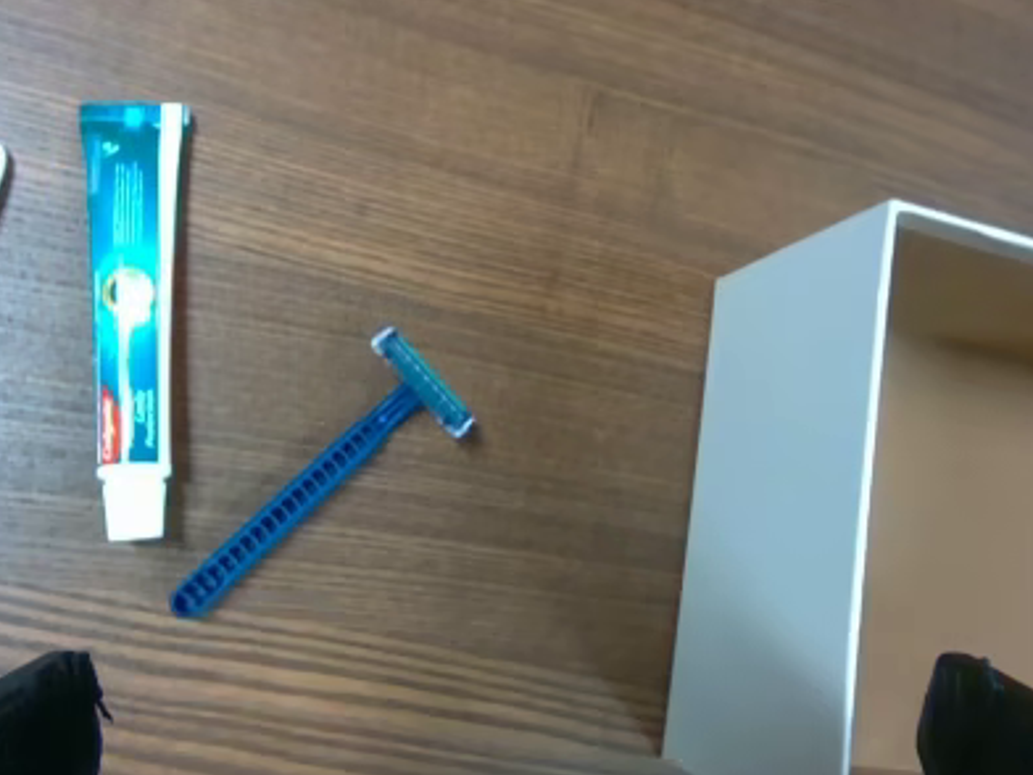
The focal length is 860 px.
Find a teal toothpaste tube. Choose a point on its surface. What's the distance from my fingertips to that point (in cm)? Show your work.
Where the fingertips would meet: pixel (506, 695), depth ~ 9.5 cm
Teal toothpaste tube: pixel (130, 130), depth ~ 28.0 cm
Ahead = object depth - fingertip depth = 28.0 - 9.5 = 18.5 cm
Right of the fingertips ~ -12.6 cm
Down from the fingertips ~ -12.0 cm
Total distance = sqrt(ahead**2 + right**2 + down**2) = sqrt(18.5**2 + (-12.6)**2 + (-12.0)**2) = 25.4 cm
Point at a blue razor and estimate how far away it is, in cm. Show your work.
Position in the image: (422, 391)
Opposite edges: (176, 613), (433, 372)
Apparent size = sqrt((433 - 176)**2 + (613 - 372)**2) = 352 px
True size ~ 11.2 cm
Distance from the camera = focal length * true size / apparent size = 860 * 11.2 / 352 = 27.4 cm
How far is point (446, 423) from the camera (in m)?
0.29
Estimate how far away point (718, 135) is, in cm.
35.3
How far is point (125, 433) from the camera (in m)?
0.26
